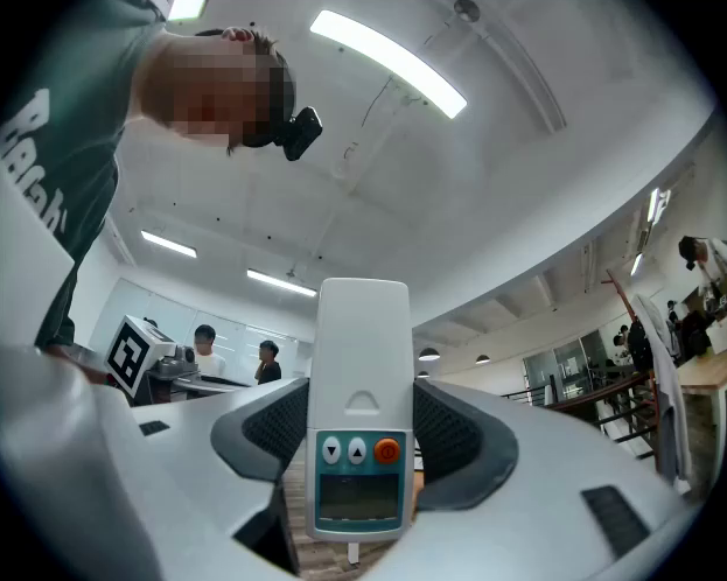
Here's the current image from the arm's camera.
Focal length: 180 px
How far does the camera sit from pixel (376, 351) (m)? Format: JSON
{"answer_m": 0.093}
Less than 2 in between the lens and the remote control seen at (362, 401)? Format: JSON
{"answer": false}
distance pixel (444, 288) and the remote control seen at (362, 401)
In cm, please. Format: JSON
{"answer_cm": 241.8}
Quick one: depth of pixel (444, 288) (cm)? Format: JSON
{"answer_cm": 224.5}
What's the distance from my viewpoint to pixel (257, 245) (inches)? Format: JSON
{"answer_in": 126.2}
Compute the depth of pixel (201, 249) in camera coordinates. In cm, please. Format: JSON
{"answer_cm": 315.1}
